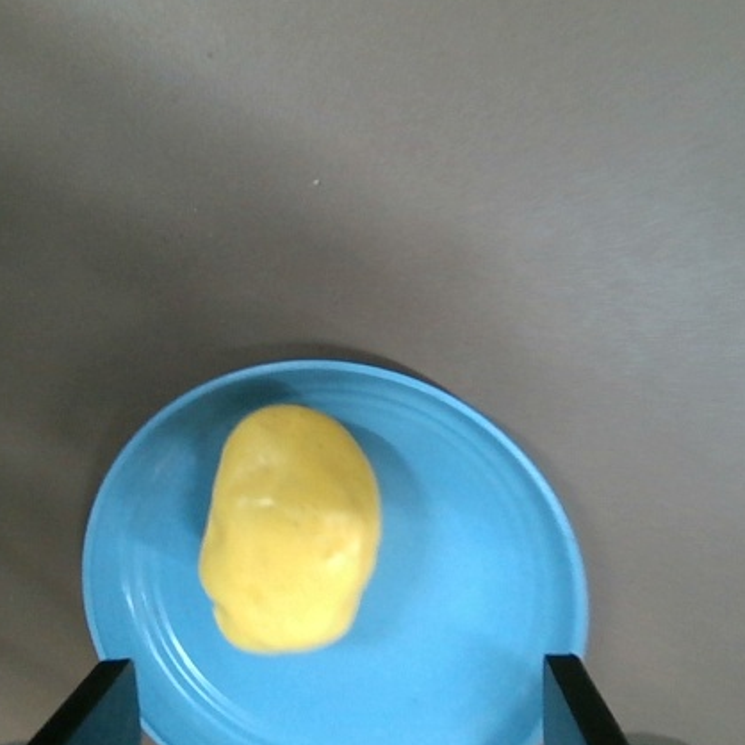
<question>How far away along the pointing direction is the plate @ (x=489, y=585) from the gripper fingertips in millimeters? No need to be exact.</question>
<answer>Something like 108 mm.</answer>
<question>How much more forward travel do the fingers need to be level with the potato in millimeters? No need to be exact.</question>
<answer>About 66 mm, forward only.</answer>
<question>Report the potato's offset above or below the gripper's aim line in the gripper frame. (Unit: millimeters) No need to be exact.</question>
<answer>Move 18 mm up.</answer>
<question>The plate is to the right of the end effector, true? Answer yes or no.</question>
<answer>yes</answer>
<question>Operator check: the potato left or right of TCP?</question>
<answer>From what I can see, left.</answer>
